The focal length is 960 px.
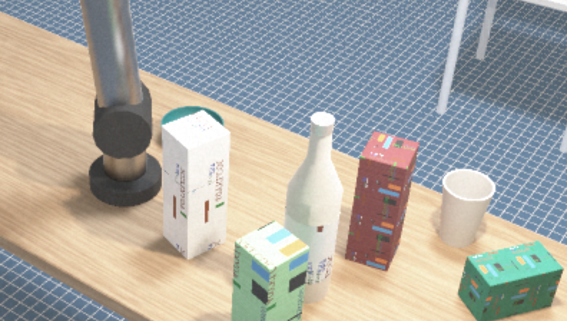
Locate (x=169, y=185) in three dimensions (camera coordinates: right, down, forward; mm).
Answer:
(-169, 37, 1423)

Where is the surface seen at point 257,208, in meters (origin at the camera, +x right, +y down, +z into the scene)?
(-0.043, 0.079, 1.573)

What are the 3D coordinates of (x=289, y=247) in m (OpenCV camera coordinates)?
(0.008, 0.111, 1.233)

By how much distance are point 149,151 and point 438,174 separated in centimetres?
130.4

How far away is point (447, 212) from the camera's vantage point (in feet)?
4.911

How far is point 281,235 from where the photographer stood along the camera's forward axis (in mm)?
1250

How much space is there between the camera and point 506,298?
54.57 inches

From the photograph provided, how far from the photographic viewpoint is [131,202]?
154.4cm

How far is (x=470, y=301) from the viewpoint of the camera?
1412 millimetres

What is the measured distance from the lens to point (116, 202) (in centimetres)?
154.2

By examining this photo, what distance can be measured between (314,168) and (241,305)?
209mm

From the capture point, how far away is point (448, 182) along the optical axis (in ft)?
4.974

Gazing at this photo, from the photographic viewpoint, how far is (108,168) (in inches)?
60.80

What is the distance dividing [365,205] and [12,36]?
3.054 ft

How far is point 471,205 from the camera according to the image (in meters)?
1.465
